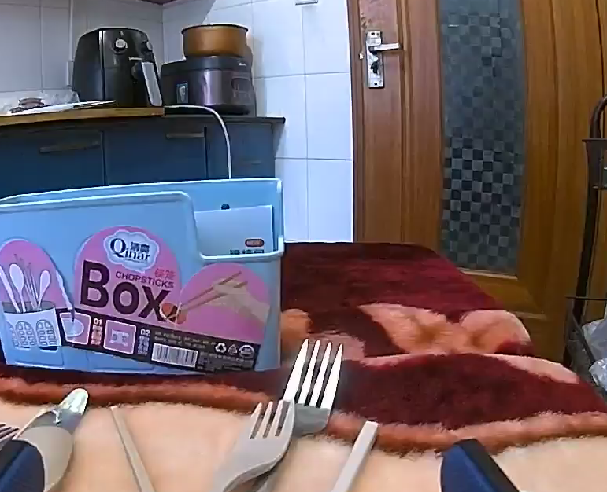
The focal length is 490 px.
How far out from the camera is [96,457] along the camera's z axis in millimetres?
183

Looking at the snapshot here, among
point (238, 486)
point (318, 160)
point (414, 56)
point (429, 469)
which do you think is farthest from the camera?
point (318, 160)

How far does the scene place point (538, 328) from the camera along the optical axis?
1.380 metres

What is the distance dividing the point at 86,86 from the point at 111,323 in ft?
3.979

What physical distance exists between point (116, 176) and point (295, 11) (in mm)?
920

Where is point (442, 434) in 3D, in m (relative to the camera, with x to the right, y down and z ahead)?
(0.067, 0.086, 0.208)

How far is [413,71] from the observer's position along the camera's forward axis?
1.355m

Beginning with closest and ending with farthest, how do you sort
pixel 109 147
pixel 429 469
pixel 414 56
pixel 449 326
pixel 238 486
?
pixel 238 486 < pixel 429 469 < pixel 449 326 < pixel 109 147 < pixel 414 56

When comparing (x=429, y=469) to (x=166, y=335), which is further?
(x=166, y=335)

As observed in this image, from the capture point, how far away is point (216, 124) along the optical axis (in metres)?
1.364

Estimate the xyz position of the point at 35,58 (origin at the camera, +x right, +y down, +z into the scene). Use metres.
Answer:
(-0.817, -0.625, 1.277)

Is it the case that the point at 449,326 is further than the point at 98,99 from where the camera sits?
No

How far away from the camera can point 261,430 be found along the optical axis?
0.684ft

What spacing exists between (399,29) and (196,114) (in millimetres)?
659

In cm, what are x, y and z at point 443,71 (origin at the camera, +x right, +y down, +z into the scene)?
(42.4, -52.4, 133.3)

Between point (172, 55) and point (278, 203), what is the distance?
1.736 m

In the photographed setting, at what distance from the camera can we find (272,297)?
271 millimetres

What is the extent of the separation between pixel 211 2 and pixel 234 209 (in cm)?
166.5

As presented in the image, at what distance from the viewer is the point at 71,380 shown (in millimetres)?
247

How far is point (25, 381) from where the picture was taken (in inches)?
9.54

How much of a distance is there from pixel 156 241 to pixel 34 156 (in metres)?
0.755

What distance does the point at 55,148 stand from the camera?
87.7cm

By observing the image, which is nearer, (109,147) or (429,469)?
(429,469)
